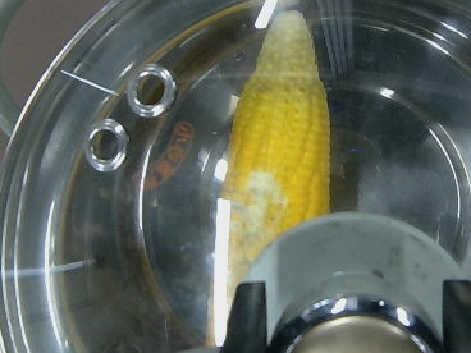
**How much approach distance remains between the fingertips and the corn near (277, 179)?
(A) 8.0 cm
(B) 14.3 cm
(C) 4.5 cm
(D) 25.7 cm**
A

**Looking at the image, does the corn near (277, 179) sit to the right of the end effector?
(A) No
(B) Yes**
A

